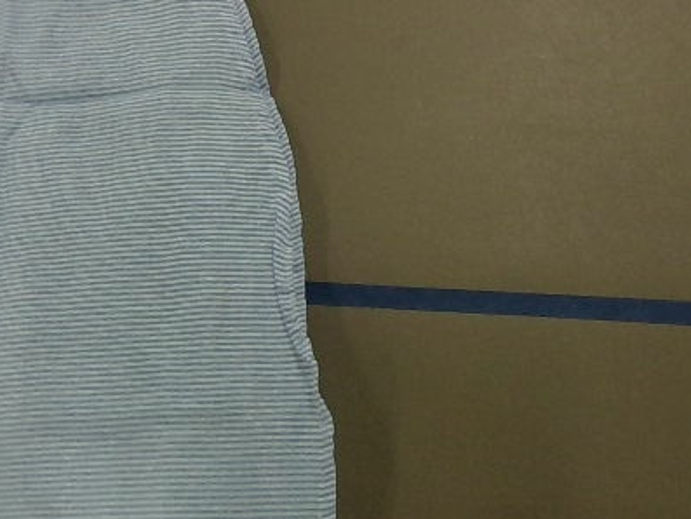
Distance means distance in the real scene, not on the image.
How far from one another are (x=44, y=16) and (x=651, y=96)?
274 mm

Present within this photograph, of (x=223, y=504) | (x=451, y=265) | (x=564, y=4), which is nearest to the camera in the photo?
(x=223, y=504)

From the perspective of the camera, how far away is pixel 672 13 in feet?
1.20

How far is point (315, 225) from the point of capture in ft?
1.14

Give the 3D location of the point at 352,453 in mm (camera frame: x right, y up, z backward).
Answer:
(3, -78, -319)

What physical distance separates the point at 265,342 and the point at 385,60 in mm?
139

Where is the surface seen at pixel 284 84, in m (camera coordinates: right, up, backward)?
(-0.028, 0.079, -0.367)

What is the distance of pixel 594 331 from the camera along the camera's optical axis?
0.33 m

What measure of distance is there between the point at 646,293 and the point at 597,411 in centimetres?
5.3

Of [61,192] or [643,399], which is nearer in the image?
[643,399]

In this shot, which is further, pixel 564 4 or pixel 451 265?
pixel 564 4

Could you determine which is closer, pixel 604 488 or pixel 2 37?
pixel 604 488

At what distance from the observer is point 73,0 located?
375 mm

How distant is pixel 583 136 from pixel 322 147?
112mm

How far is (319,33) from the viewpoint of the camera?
1.224 ft

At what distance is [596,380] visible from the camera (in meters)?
0.32

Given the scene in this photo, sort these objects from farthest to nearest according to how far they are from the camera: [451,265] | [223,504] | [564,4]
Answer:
[564,4], [451,265], [223,504]

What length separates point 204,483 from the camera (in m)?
0.31

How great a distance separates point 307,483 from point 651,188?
188mm

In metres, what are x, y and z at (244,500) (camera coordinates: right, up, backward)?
(-0.039, -0.094, -0.307)

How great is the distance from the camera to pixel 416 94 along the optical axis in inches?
14.22

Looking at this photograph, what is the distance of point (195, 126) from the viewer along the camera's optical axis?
0.35 m

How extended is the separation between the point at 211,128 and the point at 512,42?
0.14 m
